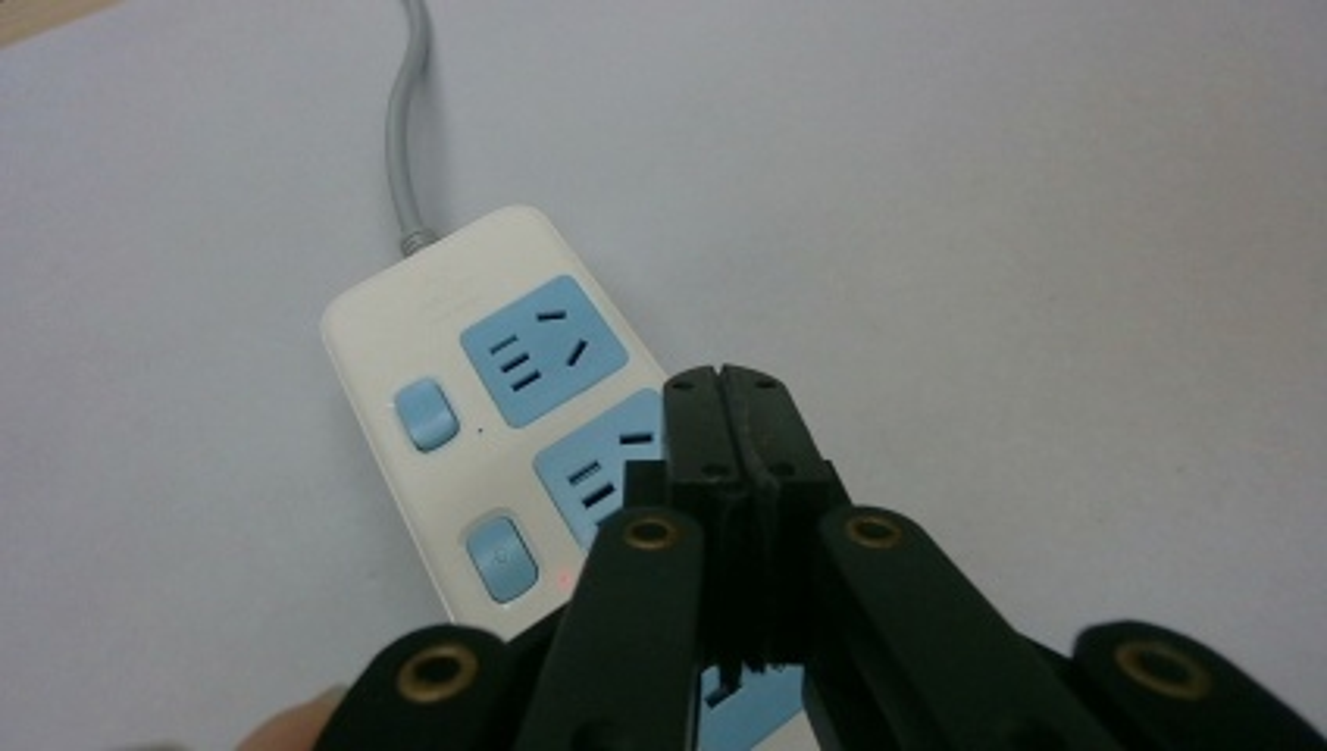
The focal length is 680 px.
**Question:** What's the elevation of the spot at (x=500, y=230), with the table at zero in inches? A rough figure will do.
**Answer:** Its height is 1 in.

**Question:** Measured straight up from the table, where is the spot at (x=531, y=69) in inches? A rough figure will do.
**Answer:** Its height is 0 in.

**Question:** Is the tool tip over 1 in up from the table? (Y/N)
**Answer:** Y

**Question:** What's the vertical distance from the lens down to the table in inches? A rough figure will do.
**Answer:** It's 7 in up.

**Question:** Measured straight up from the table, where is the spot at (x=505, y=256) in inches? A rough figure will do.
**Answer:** Its height is 1 in.

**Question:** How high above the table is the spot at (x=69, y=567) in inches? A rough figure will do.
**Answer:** It's 0 in up.

